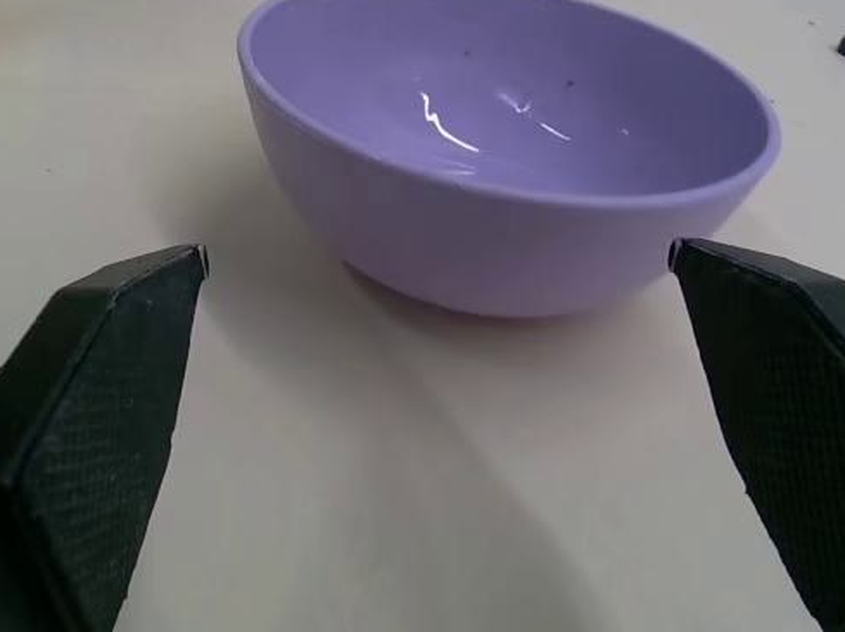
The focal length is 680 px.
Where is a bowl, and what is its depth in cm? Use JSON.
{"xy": [498, 145], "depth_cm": 22.9}
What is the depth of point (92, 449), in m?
0.07
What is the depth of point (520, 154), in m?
0.23
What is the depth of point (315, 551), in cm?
12.3
